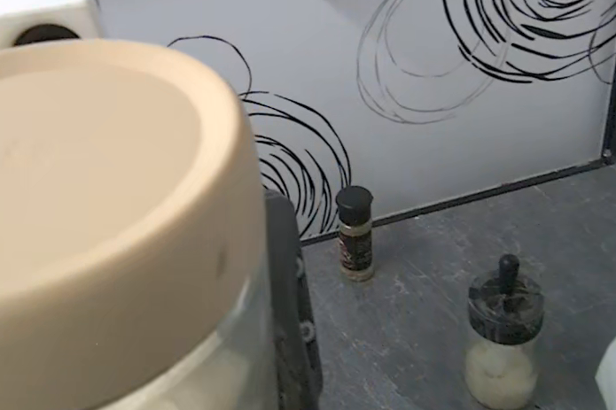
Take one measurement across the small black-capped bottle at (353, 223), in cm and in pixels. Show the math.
True size ≈ 11.2 cm
Edge pixels: (353, 185), (355, 281)
Apparent size = √((355 − 353)² + (281 − 185)²) = 96 px
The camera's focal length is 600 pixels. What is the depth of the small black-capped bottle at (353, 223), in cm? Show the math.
Depth = focal length × true size / apparent size = 600 × 11.2 / 96 = 70.0 cm
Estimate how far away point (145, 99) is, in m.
0.11
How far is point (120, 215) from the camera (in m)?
0.09
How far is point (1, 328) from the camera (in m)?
0.08
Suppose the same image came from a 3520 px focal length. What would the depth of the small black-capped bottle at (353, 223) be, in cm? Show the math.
Depth = focal length × true size / apparent size = 3520 × 11.2 / 96 = 410.7 cm
